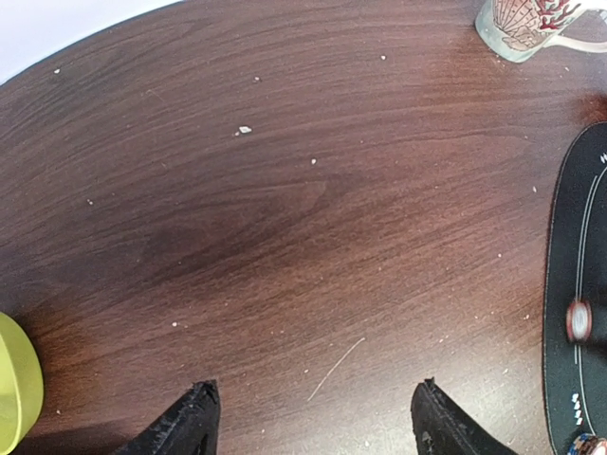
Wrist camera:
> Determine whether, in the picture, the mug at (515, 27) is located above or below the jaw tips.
Above
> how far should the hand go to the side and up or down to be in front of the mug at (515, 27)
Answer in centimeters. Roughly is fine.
Right 19 cm / up 18 cm
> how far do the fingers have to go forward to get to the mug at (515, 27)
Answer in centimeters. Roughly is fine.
23 cm
